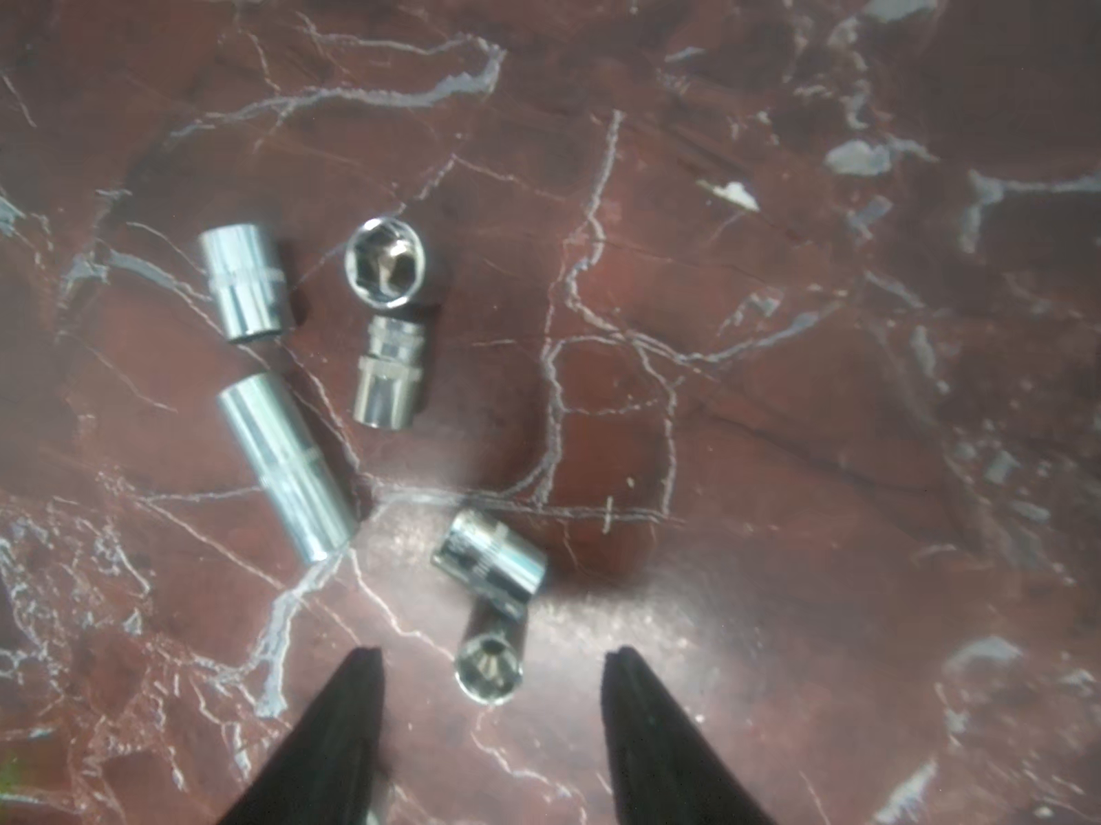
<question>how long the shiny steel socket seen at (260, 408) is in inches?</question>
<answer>It comes to about 1.9 inches.</answer>
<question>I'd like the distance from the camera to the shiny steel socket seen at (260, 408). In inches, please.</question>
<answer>I'd say 4.7 inches.</answer>
